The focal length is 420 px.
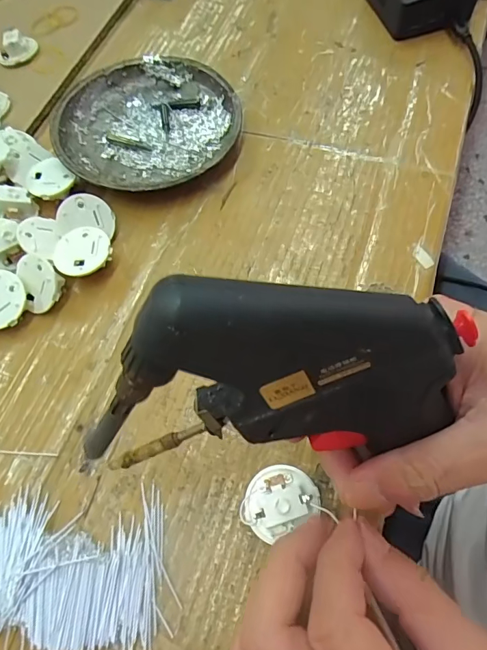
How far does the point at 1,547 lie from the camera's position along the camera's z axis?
223 mm

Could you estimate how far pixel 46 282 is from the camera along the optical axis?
0.273m

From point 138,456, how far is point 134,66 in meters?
0.338

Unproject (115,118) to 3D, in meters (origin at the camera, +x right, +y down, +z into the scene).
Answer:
(-0.109, -0.176, 0.355)

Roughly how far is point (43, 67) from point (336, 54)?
0.275 m

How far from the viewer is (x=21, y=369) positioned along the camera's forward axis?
0.271 metres

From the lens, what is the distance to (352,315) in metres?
0.135

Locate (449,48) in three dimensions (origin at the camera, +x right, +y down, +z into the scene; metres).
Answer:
(0.177, -0.237, 0.359)

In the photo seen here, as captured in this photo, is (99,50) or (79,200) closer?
(79,200)

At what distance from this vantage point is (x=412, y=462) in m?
0.170

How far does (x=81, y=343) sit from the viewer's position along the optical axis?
10.76 inches

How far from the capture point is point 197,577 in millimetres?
213

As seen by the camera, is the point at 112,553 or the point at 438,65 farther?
the point at 438,65

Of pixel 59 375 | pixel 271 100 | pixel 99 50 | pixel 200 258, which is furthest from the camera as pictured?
pixel 99 50

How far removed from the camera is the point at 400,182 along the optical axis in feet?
0.995

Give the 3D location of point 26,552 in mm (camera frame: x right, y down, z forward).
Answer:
(-110, 116, 213)

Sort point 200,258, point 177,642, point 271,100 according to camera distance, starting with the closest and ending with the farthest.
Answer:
1. point 177,642
2. point 200,258
3. point 271,100

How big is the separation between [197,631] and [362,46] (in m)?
0.456

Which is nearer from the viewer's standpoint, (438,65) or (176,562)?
(176,562)

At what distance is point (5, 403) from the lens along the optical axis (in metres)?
0.263

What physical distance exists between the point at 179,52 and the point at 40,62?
0.133 meters

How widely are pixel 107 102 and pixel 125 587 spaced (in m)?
0.361

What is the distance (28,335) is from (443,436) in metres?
0.254
